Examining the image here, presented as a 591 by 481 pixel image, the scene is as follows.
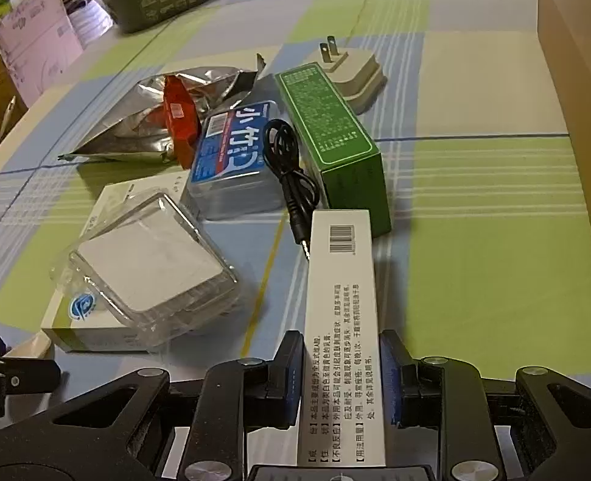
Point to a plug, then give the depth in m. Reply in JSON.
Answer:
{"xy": [355, 78], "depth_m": 0.315}

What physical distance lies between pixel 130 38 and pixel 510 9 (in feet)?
1.651

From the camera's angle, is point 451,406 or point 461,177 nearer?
point 451,406

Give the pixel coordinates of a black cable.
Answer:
(291, 170)

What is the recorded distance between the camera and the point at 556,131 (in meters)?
0.268

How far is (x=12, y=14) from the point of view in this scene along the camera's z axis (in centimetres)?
93.2

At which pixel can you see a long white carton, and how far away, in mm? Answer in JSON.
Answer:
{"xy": [342, 334], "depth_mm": 138}

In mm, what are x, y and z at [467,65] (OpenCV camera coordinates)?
(141, -146, 342)

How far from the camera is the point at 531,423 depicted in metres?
0.073

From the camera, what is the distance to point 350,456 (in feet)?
0.352

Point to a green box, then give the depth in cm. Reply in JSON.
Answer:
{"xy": [333, 133], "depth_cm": 22.4}

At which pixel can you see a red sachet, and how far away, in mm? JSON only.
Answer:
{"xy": [178, 112], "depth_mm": 300}

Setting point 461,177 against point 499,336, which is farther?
point 461,177

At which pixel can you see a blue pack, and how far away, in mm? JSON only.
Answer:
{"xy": [236, 161], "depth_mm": 272}

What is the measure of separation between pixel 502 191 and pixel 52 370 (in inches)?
10.73

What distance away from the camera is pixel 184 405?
90 mm

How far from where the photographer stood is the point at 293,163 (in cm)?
26.0

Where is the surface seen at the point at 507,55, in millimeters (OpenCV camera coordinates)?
(182, -161, 343)

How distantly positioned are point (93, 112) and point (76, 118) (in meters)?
0.024

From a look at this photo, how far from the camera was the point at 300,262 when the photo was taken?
0.247 m

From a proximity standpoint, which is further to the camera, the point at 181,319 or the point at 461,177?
the point at 461,177

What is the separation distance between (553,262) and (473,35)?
268 mm

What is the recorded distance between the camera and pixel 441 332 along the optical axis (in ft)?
0.651
